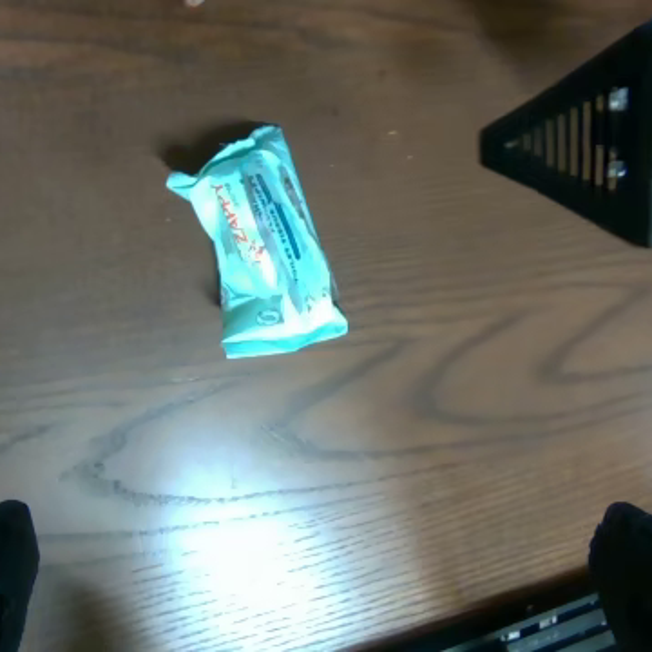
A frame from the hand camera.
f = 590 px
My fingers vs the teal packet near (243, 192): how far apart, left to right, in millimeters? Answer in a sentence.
Laterally, the teal packet near (243, 192) lies away from the gripper tips by 34 millimeters left.
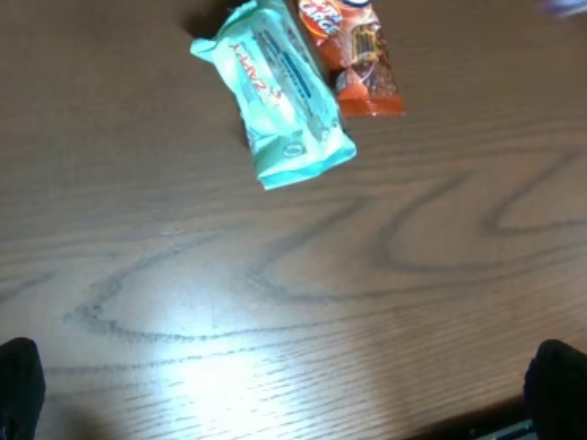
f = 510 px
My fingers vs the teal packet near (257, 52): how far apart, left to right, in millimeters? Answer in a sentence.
Laterally, the teal packet near (257, 52) lies away from the gripper tips by 14 millimeters left.
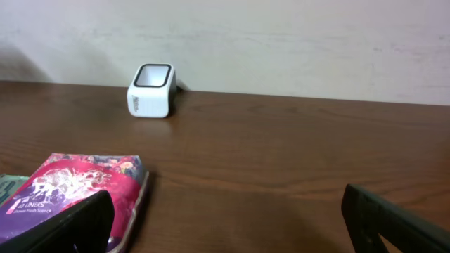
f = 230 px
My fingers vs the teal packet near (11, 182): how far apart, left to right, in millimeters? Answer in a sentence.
Laterally, the teal packet near (11, 182) lies away from the gripper tips by 263 millimeters left.
